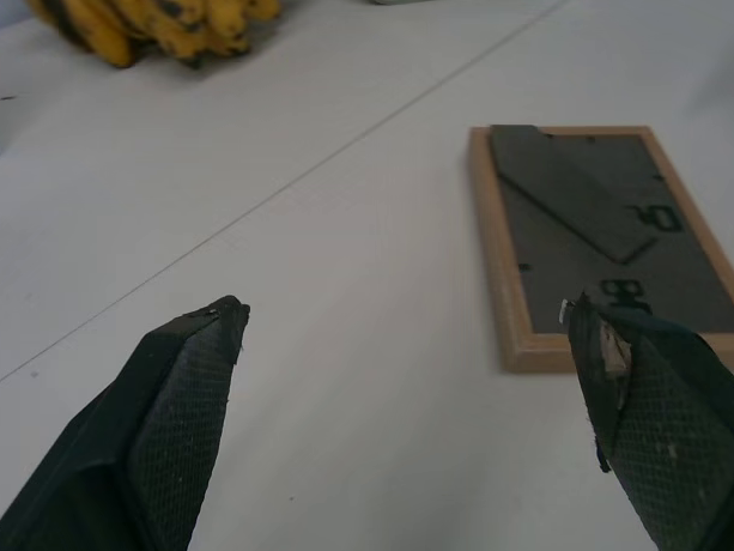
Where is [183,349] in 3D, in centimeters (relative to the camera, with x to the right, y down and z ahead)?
(-2.8, 1.1, 7.3)

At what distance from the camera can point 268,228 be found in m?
0.271

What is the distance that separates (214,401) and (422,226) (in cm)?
19.5

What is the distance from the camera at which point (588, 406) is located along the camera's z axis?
92mm

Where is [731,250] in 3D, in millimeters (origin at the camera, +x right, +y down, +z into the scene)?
(195, -13, 251)

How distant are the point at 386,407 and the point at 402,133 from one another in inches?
7.62

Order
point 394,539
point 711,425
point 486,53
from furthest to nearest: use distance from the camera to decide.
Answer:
point 486,53 → point 394,539 → point 711,425

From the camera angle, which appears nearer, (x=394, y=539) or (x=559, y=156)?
(x=394, y=539)

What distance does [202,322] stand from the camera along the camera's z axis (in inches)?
3.31

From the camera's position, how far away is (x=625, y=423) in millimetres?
78

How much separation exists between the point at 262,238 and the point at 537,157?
15.8cm

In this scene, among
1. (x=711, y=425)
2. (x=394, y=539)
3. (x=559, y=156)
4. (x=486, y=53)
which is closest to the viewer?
(x=711, y=425)

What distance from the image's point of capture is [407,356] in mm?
215

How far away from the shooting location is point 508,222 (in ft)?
0.758

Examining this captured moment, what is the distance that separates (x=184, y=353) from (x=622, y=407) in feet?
0.237

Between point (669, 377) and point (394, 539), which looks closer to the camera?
point (669, 377)

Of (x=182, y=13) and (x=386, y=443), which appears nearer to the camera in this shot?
(x=386, y=443)

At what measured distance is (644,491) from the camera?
0.074 m

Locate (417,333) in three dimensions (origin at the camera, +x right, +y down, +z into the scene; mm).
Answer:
(23, 27, 222)

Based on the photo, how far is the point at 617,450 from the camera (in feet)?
0.267

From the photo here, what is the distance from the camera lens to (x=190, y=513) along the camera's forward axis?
74 mm

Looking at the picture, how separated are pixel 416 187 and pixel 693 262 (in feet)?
0.485
